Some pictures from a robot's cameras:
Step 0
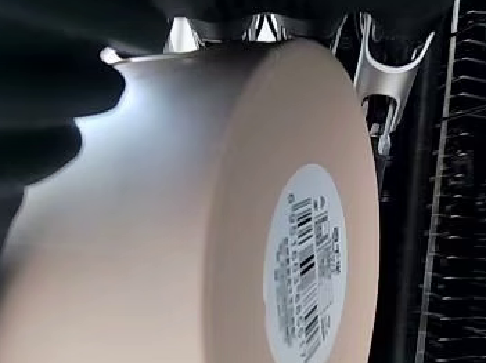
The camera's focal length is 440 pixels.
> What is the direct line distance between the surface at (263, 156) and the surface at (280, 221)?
About 14 mm.
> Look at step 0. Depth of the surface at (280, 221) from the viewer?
About 86 mm.
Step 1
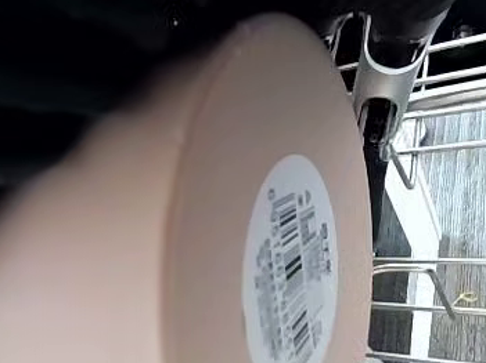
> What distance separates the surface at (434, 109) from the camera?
About 194 mm.
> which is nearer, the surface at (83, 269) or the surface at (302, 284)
The surface at (83, 269).
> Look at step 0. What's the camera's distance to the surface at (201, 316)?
About 66 mm.
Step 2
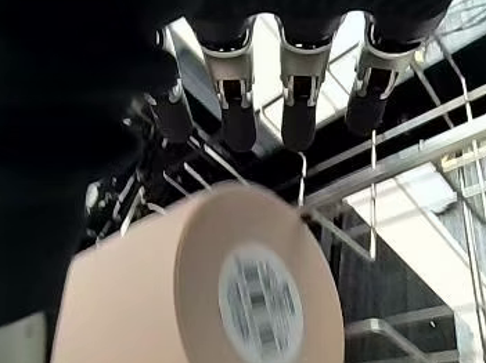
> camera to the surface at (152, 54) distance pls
About 65 mm.
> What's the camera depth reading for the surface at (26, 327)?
About 82 mm.
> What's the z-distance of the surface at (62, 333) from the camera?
About 157 mm.
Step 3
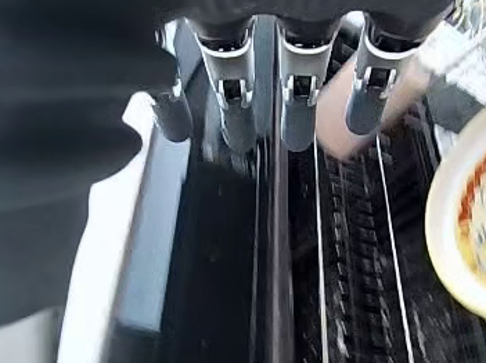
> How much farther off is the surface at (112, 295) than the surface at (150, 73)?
About 158 mm.
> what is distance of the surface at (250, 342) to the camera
About 286 mm.
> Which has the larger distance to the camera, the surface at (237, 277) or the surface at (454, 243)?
The surface at (454, 243).
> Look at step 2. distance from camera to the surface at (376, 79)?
About 138 mm.
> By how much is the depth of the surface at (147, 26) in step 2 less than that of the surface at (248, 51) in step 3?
73 mm.
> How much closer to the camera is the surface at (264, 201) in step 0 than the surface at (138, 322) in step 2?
53 mm.
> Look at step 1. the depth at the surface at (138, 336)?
About 62 mm.
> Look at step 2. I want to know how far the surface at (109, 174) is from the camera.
About 71 mm.
